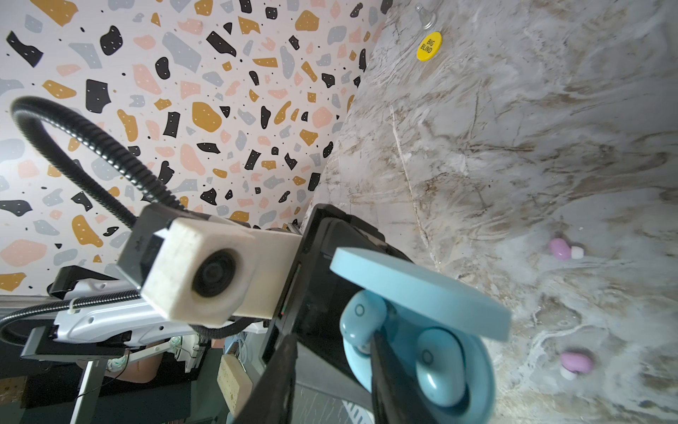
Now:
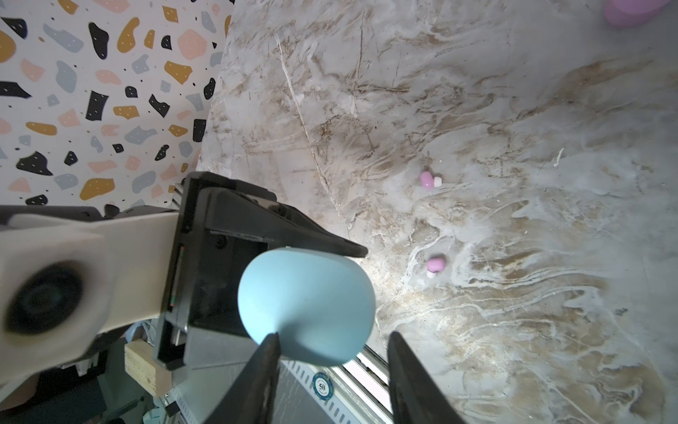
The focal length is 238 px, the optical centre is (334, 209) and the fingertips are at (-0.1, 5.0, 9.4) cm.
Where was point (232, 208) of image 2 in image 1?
[345, 238]
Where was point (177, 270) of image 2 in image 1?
[292, 283]
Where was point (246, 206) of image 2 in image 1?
[358, 239]
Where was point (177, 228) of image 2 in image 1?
[299, 247]
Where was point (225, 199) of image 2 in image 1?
[341, 229]
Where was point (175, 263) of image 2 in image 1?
[292, 277]
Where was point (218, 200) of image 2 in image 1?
[334, 229]
